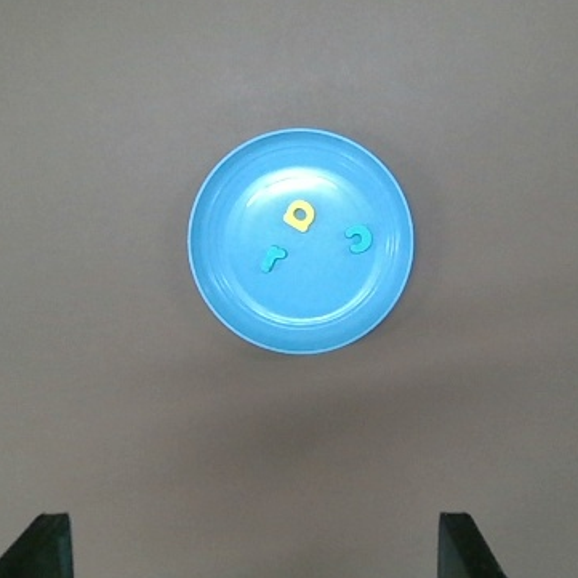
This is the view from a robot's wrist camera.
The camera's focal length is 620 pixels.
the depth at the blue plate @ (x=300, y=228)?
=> 55.5 cm or so.
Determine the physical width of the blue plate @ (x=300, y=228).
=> Roughly 19.5 cm.
